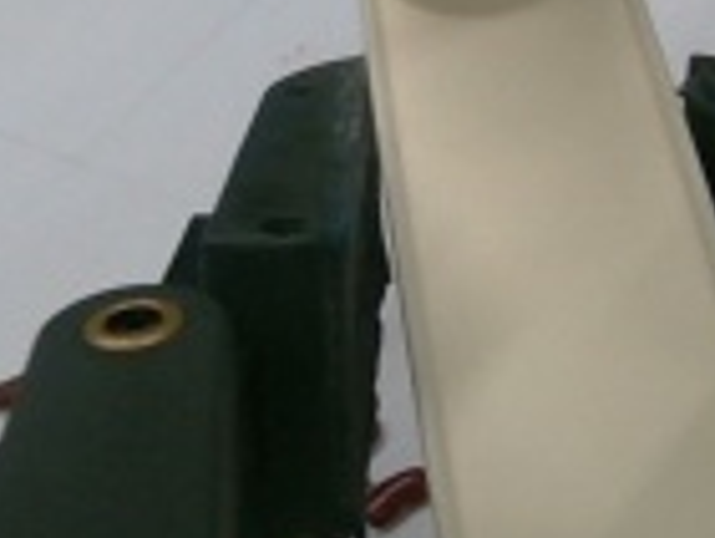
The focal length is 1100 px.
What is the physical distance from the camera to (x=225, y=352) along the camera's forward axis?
0.256ft

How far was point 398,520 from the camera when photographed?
22.6 centimetres

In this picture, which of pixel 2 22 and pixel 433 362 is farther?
pixel 2 22

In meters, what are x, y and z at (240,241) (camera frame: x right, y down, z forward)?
(-0.009, -0.002, 0.084)

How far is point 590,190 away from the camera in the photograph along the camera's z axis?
9.2 centimetres

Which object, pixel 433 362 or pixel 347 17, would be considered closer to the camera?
pixel 433 362

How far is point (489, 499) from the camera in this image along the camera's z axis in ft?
0.26

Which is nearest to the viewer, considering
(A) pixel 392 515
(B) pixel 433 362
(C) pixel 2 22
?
(B) pixel 433 362

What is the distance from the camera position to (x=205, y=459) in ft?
0.22

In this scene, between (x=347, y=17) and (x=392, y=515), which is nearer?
(x=392, y=515)

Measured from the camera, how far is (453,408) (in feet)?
0.27

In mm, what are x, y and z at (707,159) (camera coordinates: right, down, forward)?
(33, -10, 100)

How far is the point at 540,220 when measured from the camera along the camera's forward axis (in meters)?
0.09

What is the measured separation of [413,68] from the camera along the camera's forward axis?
0.334 feet

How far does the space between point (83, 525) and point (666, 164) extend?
0.182ft

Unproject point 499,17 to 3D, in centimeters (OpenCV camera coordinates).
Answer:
(1.4, -2.4, 10.5)

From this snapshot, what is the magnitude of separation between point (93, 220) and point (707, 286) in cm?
24.8

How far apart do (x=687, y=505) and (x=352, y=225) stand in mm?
32

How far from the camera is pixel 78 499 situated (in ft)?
0.21

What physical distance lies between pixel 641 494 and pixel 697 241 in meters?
0.02

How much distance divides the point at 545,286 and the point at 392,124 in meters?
0.02

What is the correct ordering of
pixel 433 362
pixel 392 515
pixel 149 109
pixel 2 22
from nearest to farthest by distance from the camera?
pixel 433 362
pixel 392 515
pixel 149 109
pixel 2 22
